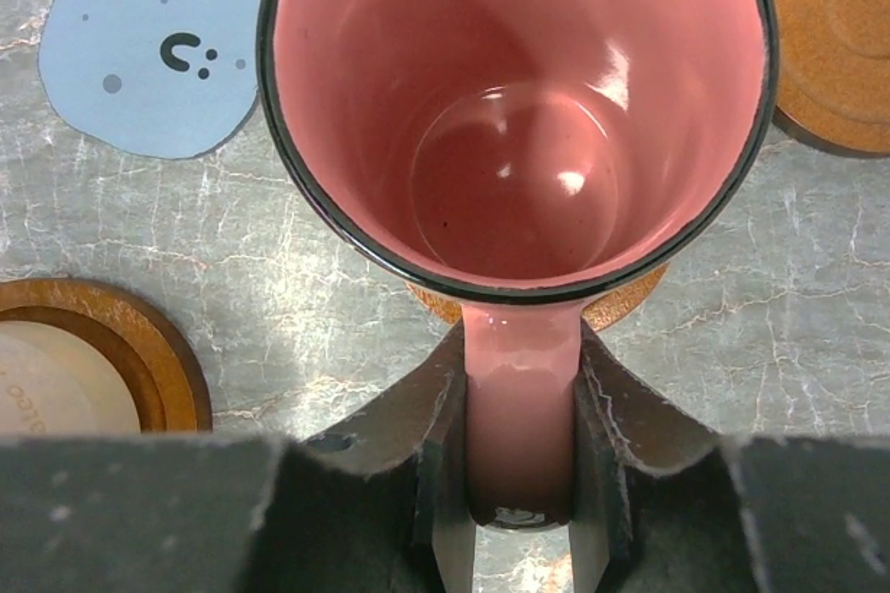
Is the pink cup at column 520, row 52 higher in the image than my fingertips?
Yes.
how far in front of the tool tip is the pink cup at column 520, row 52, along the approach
Something like 4.6 centimeters.
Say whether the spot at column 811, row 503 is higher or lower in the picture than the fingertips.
The spot at column 811, row 503 is lower in the picture.
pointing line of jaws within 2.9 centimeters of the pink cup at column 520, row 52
No.
